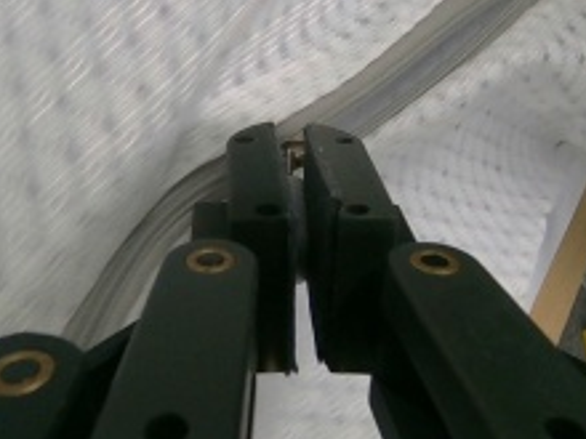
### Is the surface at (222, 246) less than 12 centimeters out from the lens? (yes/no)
Yes.

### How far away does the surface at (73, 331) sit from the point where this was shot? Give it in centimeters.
9.9

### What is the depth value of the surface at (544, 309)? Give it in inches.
8.1

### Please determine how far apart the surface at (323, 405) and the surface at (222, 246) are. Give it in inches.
2.6

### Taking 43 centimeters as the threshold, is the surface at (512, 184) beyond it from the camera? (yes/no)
No.

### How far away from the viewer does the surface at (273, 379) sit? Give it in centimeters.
12.4

